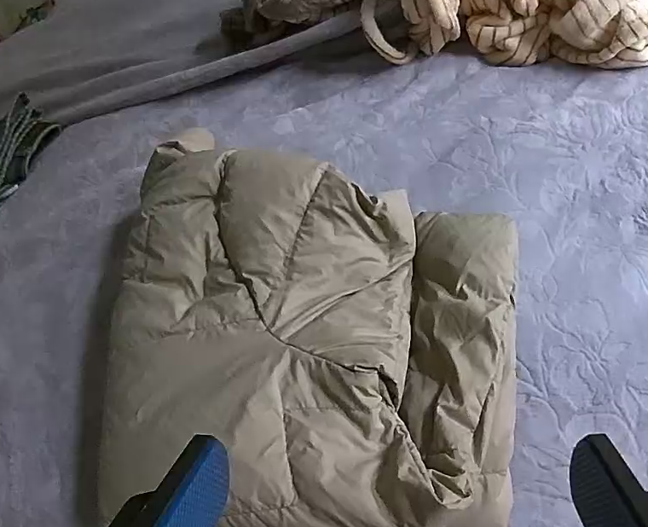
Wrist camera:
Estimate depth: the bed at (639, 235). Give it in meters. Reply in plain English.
In this image, the depth of the bed at (639, 235) is roughly 0.384 m.
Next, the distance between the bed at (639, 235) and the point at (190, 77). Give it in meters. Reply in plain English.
Taking depth into account, the bed at (639, 235) and the point at (190, 77) are 0.589 m apart.
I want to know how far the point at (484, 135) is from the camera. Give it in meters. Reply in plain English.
Relative to the camera, the point at (484, 135) sits at a depth of 0.503 m.
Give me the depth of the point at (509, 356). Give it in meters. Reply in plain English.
From the viewpoint of this photo, the point at (509, 356) is 0.290 m away.
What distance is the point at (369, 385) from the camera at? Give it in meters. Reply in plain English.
In this image, the depth of the point at (369, 385) is roughly 0.269 m.
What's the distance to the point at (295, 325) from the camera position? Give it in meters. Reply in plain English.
From the lens, the point at (295, 325) is about 0.310 m away.
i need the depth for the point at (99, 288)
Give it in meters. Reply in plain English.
Measured from the camera, the point at (99, 288) is 0.512 m away.
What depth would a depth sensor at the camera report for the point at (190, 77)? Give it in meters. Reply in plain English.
The point at (190, 77) sits 0.683 m from the camera.
